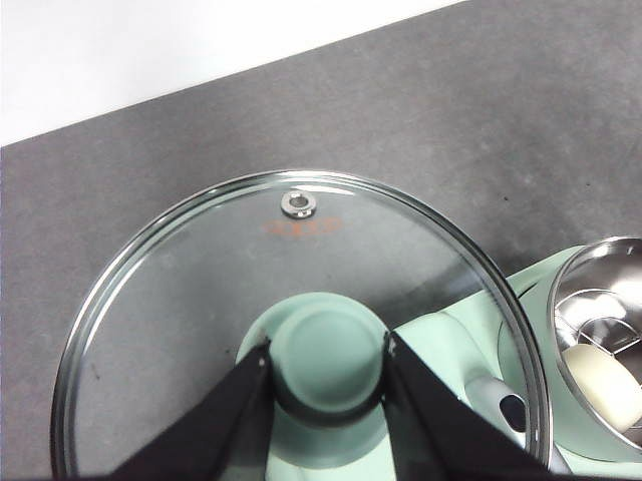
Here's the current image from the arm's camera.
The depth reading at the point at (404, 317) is 0.425 meters.
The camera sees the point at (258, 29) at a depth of 0.517 meters.
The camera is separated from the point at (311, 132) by 0.537 meters.
